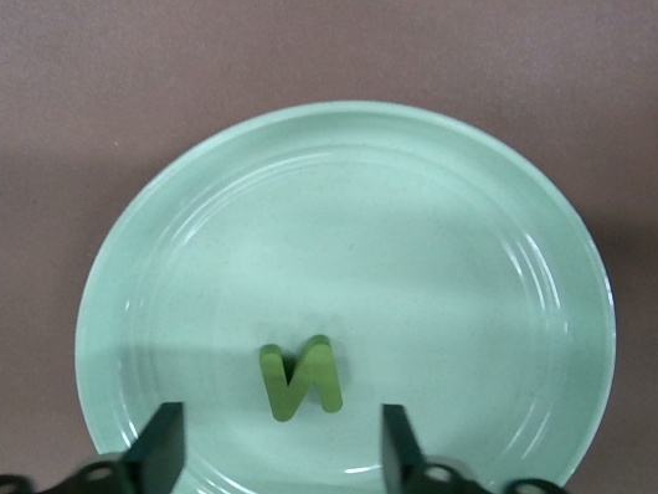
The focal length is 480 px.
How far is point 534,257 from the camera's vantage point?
18.3 cm

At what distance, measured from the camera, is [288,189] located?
0.178 meters

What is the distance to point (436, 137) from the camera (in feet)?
0.527

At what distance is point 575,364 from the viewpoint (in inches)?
7.37

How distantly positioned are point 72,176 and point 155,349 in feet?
0.243

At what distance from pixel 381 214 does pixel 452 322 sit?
0.176 feet

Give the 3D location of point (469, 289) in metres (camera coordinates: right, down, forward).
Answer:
(0.056, 0.017, 0.192)

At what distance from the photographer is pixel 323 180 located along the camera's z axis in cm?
17.8

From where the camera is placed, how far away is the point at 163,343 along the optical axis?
0.189m

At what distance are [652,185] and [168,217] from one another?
0.184m

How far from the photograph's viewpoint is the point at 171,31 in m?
0.169

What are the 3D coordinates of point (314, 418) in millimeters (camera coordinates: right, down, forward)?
(-6, 74, 204)

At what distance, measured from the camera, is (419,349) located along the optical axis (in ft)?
0.648

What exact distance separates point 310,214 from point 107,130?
82 mm

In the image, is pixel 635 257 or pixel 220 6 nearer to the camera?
pixel 220 6

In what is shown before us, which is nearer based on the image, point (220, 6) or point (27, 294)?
point (220, 6)

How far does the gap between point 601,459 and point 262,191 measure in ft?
0.636

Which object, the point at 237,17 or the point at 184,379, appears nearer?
the point at 237,17

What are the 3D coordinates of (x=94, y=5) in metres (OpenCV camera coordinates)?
(-0.082, -0.084, 0.166)

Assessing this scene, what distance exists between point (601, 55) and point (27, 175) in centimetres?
21.7

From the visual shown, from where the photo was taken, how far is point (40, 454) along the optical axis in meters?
0.207
